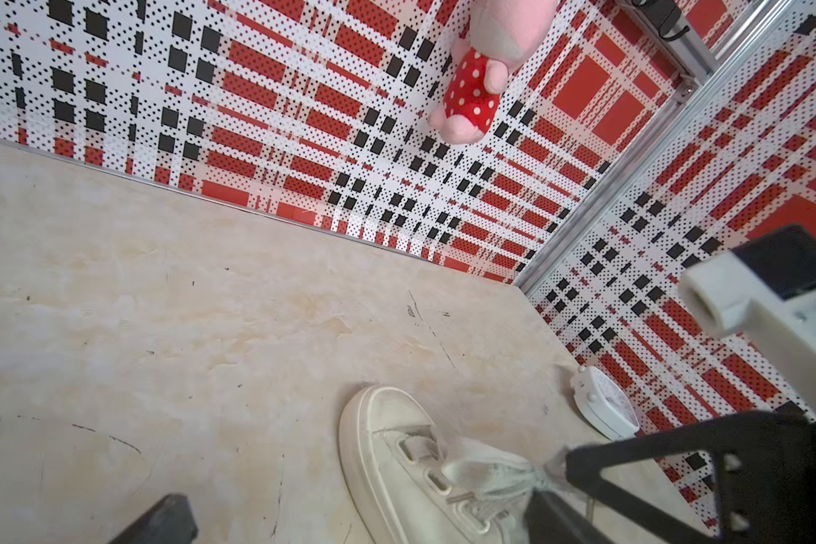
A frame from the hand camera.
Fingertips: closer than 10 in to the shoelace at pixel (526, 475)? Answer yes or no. yes
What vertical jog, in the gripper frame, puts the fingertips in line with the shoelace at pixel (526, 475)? 3.9 in down
